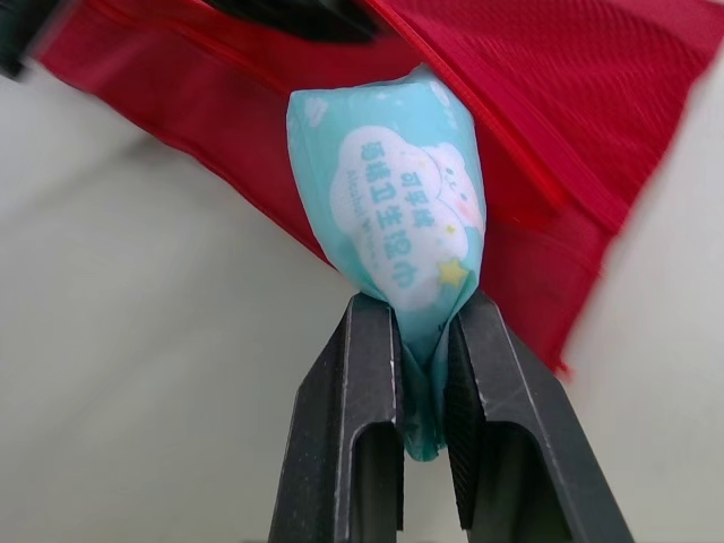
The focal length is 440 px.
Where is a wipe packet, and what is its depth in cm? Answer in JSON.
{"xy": [390, 204], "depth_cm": 7.4}
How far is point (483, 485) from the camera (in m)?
0.063
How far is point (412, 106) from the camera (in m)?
0.086
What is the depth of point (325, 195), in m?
0.080
